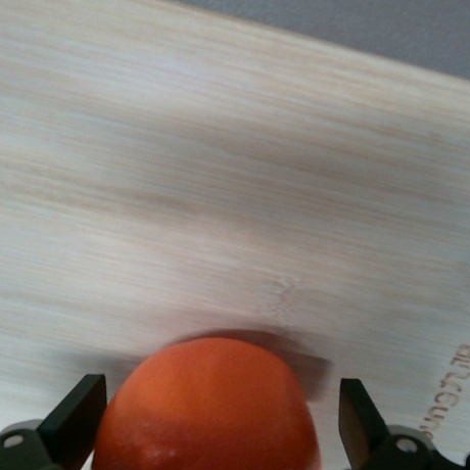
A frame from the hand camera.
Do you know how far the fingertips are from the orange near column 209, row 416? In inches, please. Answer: 2.0 inches.
